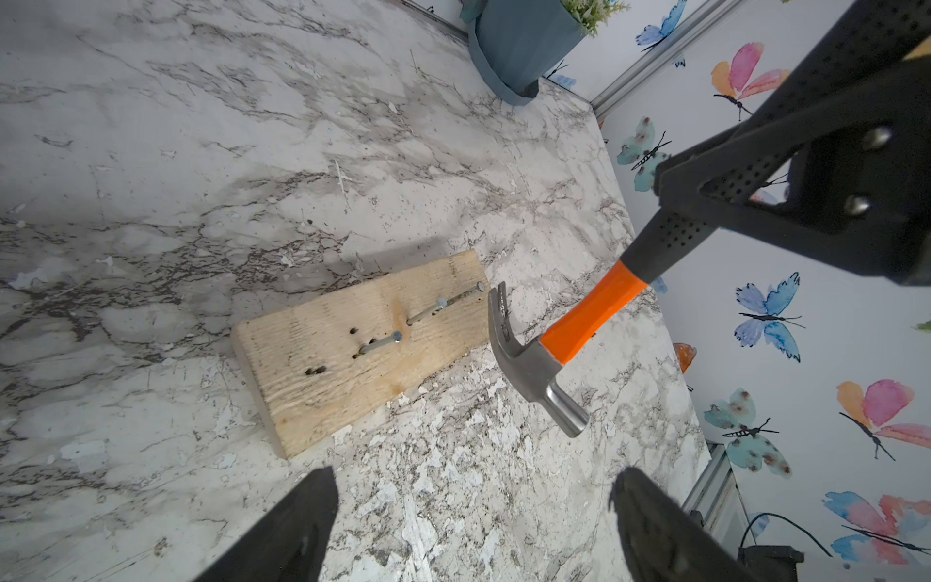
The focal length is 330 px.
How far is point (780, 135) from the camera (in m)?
0.11
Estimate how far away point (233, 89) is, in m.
0.26
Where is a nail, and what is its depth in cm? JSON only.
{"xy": [441, 304], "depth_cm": 27.2}
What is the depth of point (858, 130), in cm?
10.7
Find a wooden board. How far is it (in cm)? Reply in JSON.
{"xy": [302, 338], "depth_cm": 20.5}
